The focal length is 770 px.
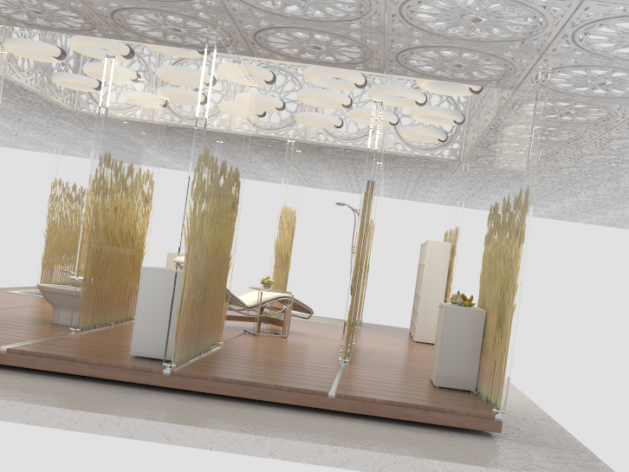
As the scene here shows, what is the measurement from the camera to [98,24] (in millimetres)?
7077

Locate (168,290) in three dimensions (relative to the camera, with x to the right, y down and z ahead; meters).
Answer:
(-1.16, 0.44, 6.20)

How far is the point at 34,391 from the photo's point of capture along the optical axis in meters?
5.27

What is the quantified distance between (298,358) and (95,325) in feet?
6.65

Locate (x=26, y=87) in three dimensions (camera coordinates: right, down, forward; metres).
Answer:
(-3.95, -2.03, 10.92)

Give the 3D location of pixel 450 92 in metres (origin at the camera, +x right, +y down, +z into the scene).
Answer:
(1.52, -1.60, 8.56)

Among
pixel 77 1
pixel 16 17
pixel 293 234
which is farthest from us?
pixel 293 234

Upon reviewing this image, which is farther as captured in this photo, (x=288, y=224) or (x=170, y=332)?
(x=288, y=224)

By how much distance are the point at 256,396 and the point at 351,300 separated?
2162 millimetres

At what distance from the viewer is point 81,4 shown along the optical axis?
6.54m

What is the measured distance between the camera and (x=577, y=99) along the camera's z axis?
7.15 meters

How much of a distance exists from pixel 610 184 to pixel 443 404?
7.59m

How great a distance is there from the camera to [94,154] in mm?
7299

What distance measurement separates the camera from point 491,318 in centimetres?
628

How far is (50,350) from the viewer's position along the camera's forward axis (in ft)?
19.8

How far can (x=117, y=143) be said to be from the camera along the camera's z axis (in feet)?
25.1

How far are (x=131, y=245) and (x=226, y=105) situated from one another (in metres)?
2.59

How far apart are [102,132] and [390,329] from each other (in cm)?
666

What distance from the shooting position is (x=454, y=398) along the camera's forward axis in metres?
6.11

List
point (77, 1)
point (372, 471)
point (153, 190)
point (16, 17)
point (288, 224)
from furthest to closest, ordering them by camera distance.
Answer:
point (288, 224) → point (153, 190) → point (16, 17) → point (77, 1) → point (372, 471)

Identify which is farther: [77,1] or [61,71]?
[61,71]

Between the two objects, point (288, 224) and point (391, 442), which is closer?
point (391, 442)

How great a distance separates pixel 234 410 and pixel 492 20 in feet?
10.8
